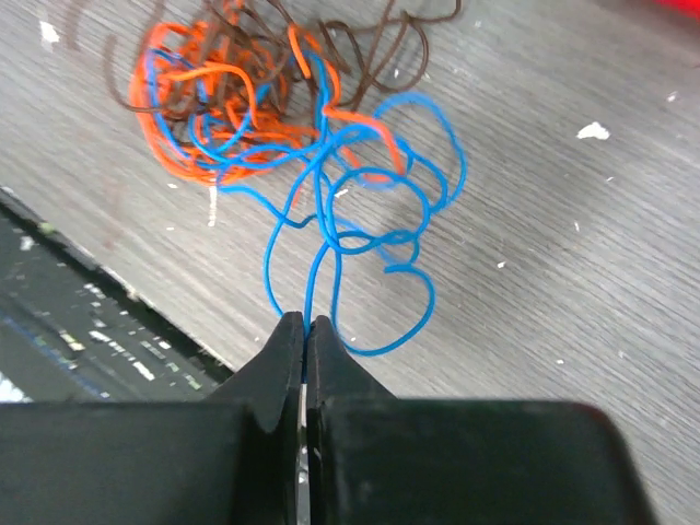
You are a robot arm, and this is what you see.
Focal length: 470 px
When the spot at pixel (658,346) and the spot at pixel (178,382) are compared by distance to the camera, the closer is the spot at pixel (658,346).
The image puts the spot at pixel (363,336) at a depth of 235 mm.
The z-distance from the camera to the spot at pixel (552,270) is 208 mm.
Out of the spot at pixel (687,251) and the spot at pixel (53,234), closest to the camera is the spot at pixel (687,251).
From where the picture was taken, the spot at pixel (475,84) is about 202 mm away.
